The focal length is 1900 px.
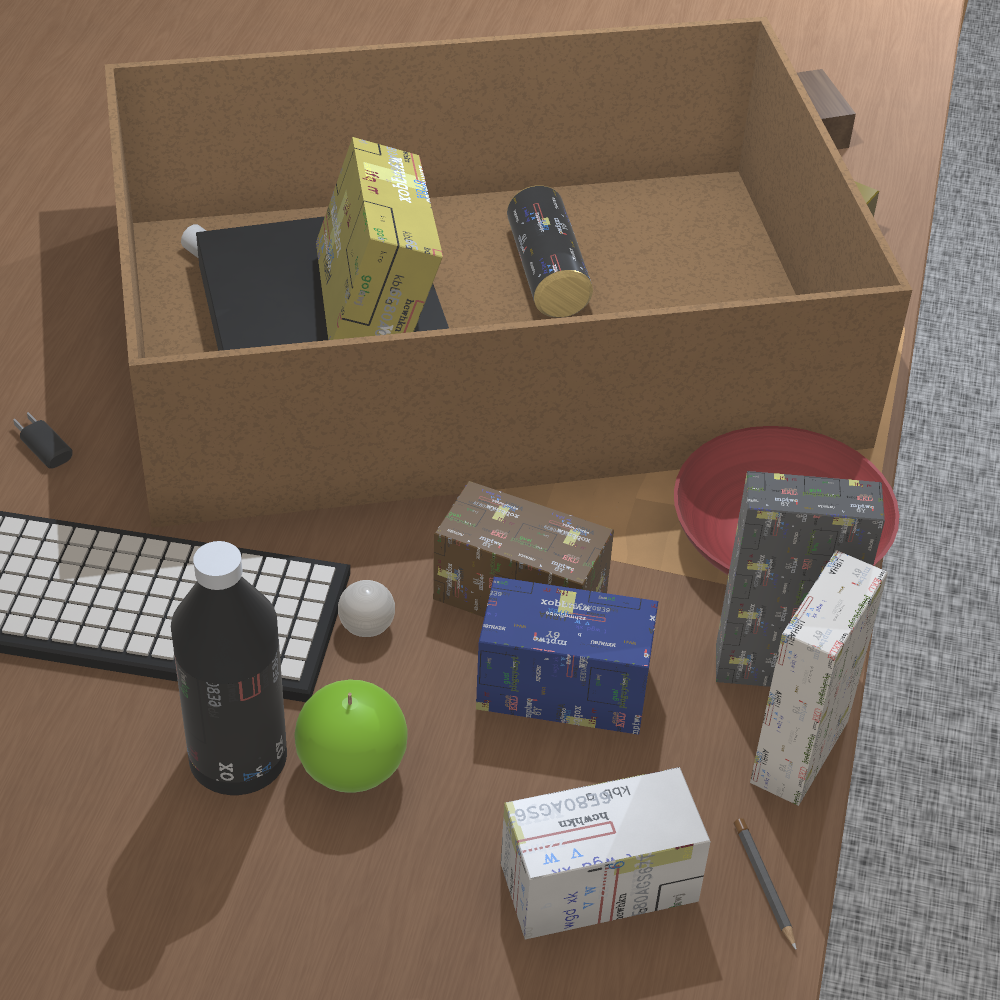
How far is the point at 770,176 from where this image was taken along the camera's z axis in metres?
1.76

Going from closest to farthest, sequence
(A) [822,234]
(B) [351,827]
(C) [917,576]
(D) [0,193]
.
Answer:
(B) [351,827] → (A) [822,234] → (D) [0,193] → (C) [917,576]

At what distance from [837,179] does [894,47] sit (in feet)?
1.69

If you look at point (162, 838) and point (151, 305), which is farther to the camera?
point (151, 305)

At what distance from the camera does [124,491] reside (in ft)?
5.00

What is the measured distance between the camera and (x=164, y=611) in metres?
1.41

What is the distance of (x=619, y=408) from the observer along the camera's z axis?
1.50 m

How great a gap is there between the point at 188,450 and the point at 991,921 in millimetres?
1100

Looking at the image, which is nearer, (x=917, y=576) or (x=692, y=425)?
(x=692, y=425)

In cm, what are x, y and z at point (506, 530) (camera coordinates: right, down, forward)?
(0.5, 2.3, 140.6)

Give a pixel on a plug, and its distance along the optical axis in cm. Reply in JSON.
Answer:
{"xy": [44, 442], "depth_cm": 153.8}

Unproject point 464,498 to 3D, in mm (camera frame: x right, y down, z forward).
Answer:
(-27, -1, 1428)

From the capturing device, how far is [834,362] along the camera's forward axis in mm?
1510

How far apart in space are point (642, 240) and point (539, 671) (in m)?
0.58

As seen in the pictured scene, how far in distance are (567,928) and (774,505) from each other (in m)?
0.31

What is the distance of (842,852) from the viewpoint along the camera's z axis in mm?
2112

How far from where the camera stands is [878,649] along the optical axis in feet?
7.62

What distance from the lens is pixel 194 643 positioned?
121.8 centimetres
